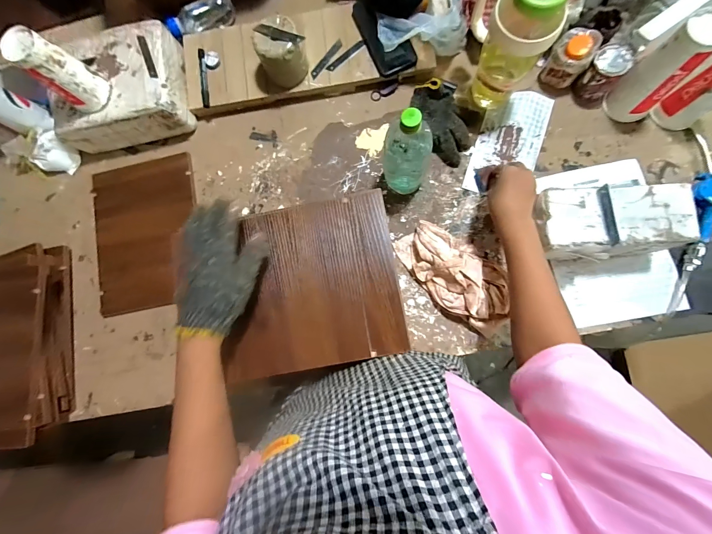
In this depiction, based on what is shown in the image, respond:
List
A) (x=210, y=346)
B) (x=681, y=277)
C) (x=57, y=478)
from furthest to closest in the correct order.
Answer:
(x=57, y=478) > (x=681, y=277) > (x=210, y=346)

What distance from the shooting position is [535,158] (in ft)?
2.066

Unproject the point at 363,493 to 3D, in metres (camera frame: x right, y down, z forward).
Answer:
(0.005, 0.158, 0.214)

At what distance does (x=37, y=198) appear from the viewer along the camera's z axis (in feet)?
2.359

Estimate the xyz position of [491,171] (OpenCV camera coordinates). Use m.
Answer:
(0.268, -0.189, 0.602)

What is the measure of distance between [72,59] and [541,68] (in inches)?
35.39

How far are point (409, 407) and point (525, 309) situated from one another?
26.5 cm

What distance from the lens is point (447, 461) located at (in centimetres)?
22.3

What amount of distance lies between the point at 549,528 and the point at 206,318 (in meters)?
0.342

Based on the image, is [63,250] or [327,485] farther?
[63,250]

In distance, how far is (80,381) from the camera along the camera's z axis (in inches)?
25.78

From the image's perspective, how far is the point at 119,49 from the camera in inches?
24.24

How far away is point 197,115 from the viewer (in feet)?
2.265

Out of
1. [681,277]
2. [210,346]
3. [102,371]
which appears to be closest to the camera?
[210,346]

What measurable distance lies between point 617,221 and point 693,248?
237 millimetres

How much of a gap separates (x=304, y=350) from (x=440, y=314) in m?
0.297

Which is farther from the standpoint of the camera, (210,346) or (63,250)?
(63,250)

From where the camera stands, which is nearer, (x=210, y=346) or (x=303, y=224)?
(x=210, y=346)

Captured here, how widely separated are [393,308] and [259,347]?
0.644 feet

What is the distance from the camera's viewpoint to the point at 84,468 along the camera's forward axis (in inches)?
62.88

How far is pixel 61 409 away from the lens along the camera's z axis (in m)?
0.619

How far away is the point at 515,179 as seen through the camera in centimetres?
50.3

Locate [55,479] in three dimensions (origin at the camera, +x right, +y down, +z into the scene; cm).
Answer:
(-155.2, 109.6, 158.1)
